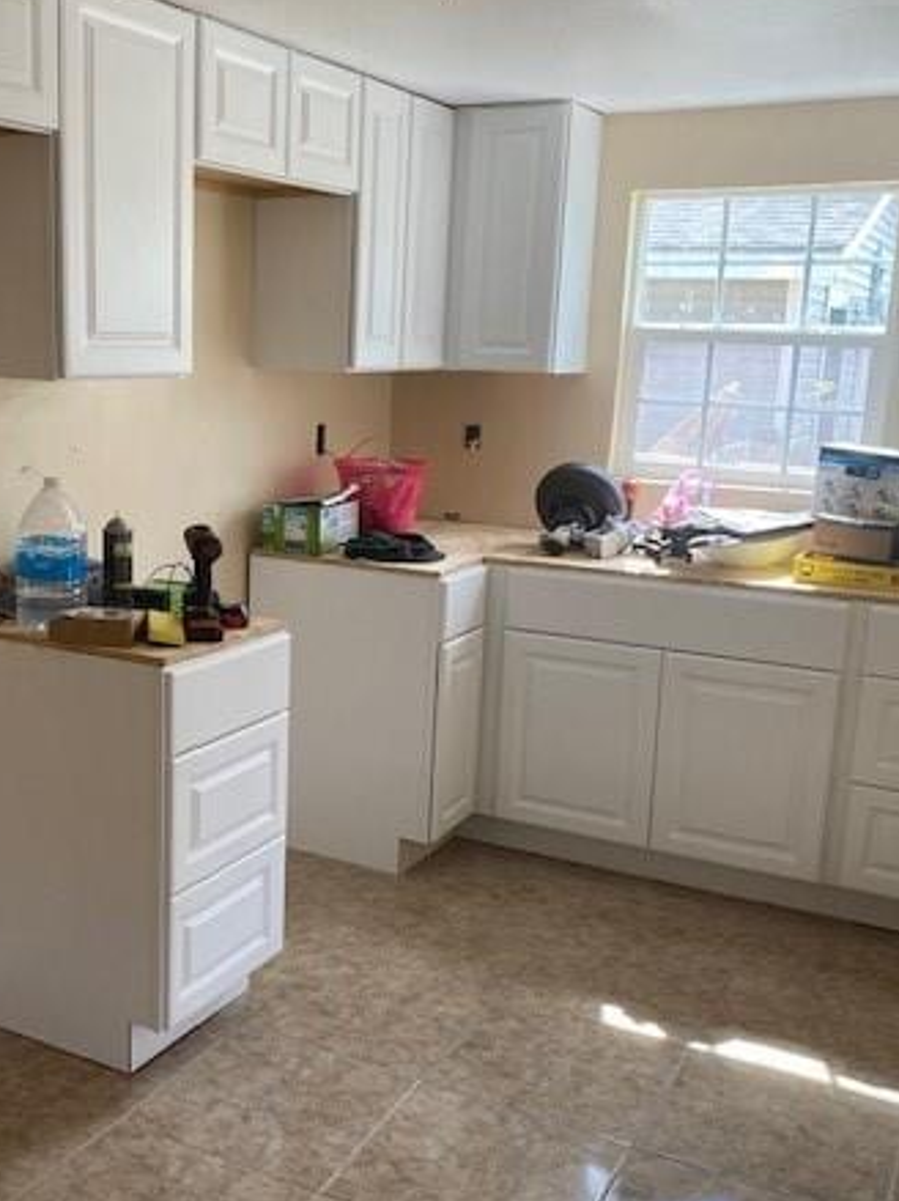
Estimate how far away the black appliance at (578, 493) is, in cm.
421.9
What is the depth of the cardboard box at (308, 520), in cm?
401.6
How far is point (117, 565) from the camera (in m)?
3.07
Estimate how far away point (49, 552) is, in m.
2.99
